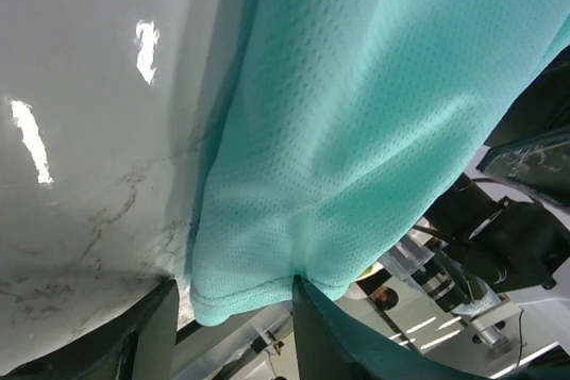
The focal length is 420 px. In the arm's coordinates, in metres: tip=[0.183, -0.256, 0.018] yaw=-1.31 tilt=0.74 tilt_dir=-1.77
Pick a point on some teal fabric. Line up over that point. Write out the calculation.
Teal fabric: pixel (376, 81)
Spot straight below the gripper: (231, 286)
Offset right in the picture ~ 0.037 m
Offset up in the picture ~ 0.079 m
Picture right, in the arm's axes = (cos(yaw), sin(yaw)) = (cos(-1.31), sin(-1.31)) = (0.258, -0.966)
Picture up, in the arm's axes = (-sin(yaw), cos(yaw)) = (0.966, 0.258)
Move = offset right * picture right + offset up * picture up = 0.037 * (0.258, -0.966) + 0.079 * (0.966, 0.258) = (0.086, -0.015) m
New position = tip + move = (0.183, -0.256) + (0.086, -0.015) = (0.269, -0.271) m
Length of the move = sqrt(0.086**2 + (-0.015)**2) = 0.087 m
Lined up already (within 0.02 m)? 0.087 >= 0.02, so no
